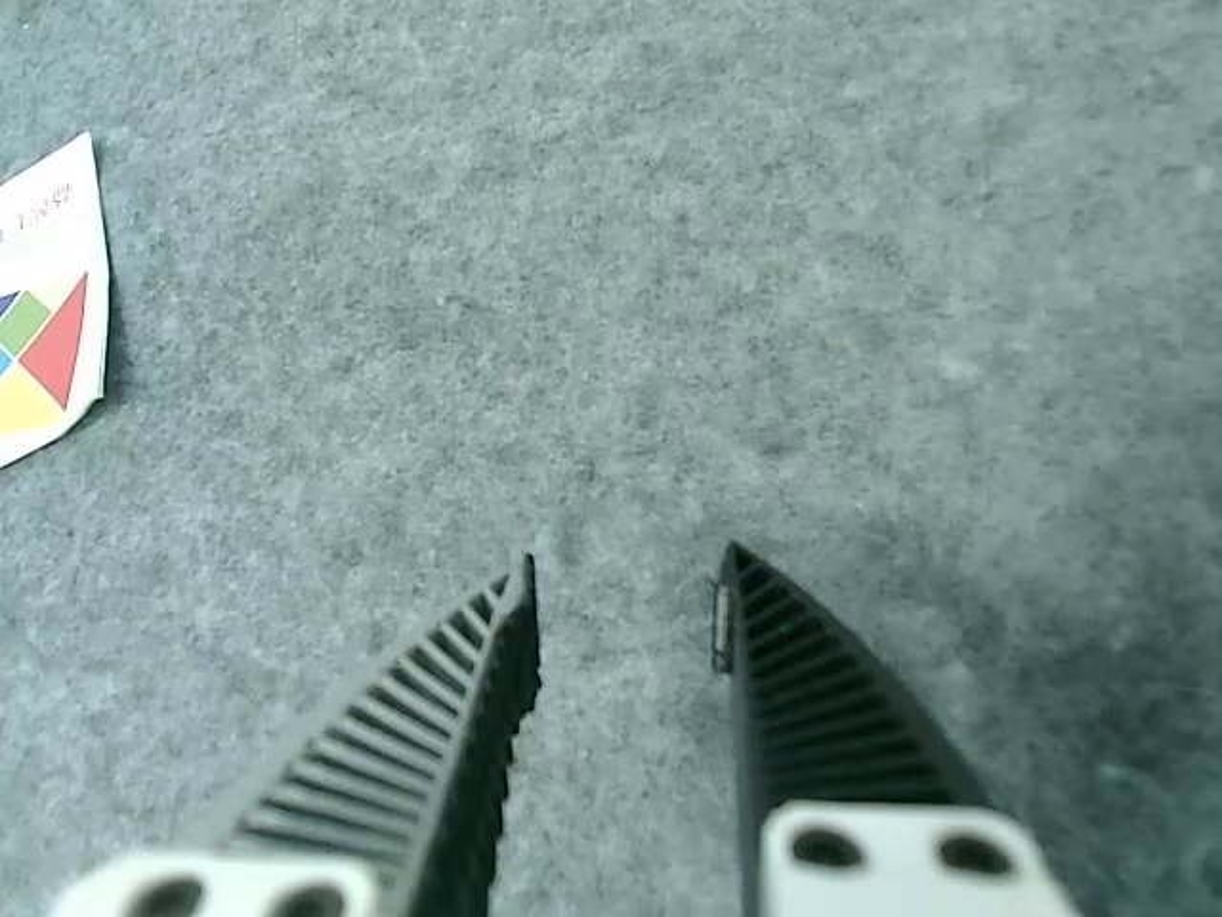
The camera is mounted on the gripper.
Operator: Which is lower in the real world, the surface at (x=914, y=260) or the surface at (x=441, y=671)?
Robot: The surface at (x=914, y=260).
